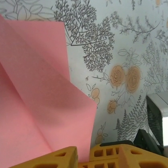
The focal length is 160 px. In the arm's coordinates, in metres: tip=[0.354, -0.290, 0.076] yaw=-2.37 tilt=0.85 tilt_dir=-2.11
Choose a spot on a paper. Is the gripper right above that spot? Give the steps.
Paper: pixel (15, 98)
Going straight down, the gripper lands at: (49, 127)
Error right in the image ≈ -0.019 m
Error up in the image ≈ 0.027 m
Image right, in the arm's axes = (cos(yaw), sin(yaw)) = (cos(-2.37), sin(-2.37)) = (-0.717, -0.697)
Image up, in the arm's axes = (-sin(yaw), cos(yaw)) = (0.697, -0.717)
Move = error right * image right + error up * image up = -0.019 * (-0.717, -0.697) + 0.027 * (0.697, -0.717) = (0.032, -0.006) m
Target = tip + move = (0.354, -0.290) + (0.032, -0.006) = (0.386, -0.296) m
Distance to move = sqrt(0.032^2 + (-0.006)^2) = 0.033 m
Lined up (within 0.02 m)? 0.033 >= 0.02, so no
